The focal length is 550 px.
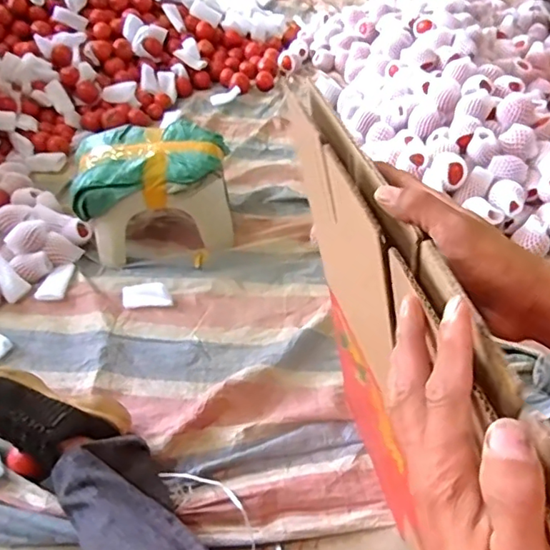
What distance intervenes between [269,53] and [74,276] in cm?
121.1

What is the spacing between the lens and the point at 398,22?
6.040 feet

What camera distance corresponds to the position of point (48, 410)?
81.7 centimetres

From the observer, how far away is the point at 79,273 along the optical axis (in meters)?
1.157

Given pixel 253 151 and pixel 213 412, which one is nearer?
pixel 213 412

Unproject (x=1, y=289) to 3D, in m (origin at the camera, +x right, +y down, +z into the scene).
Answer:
(-0.559, 0.030, 1.125)

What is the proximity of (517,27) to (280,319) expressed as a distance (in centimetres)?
166.9

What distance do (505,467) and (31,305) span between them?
1064mm

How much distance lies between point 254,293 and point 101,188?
0.372 m

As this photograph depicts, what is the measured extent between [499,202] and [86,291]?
2.979 ft

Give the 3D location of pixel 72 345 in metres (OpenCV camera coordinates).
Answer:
(-0.383, 0.133, 1.040)

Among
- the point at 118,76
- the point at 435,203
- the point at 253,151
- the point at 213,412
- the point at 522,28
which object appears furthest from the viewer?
the point at 522,28

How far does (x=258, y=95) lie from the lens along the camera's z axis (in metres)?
1.829

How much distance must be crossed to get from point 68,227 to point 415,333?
1080 millimetres

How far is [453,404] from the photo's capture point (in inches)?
10.64

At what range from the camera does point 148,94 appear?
1.755m

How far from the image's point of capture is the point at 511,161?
1.248 m

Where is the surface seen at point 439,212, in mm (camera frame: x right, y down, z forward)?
(104, -39, 347)

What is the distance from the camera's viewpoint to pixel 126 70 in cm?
178.8

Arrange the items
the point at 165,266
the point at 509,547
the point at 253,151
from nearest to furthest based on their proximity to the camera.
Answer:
the point at 509,547 → the point at 165,266 → the point at 253,151

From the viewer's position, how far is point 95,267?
1.217 m

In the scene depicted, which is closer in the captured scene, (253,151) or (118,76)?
(253,151)

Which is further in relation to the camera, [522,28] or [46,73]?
[522,28]
